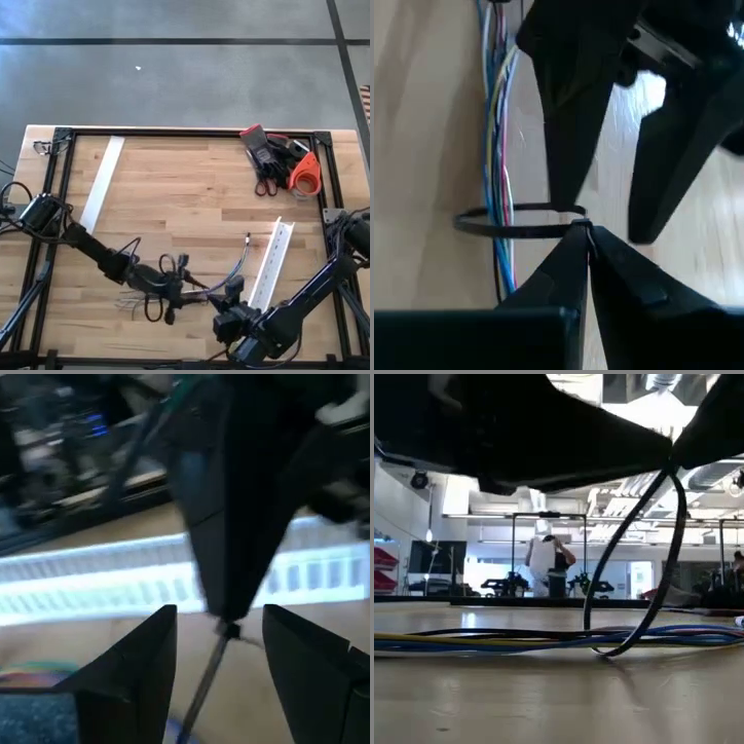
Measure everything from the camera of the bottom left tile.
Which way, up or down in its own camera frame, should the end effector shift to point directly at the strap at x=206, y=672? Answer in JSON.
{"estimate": "down"}

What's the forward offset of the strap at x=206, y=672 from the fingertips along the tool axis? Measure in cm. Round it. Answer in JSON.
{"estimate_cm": 8}

